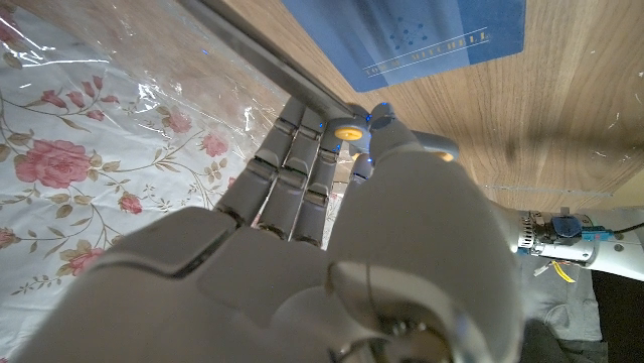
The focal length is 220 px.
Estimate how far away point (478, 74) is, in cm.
24.3
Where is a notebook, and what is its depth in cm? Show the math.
Pixel: (423, 35)
Edge pixels: (319, 46), (522, 46)
Size in pixels = 522 − 319 = 203 px
Real size ≈ 17.5 cm
Distance from the camera = focal length × real size / size in pixels = 220 × 17.5 / 203 = 19.0 cm
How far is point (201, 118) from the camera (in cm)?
55.6
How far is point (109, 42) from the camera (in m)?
0.36
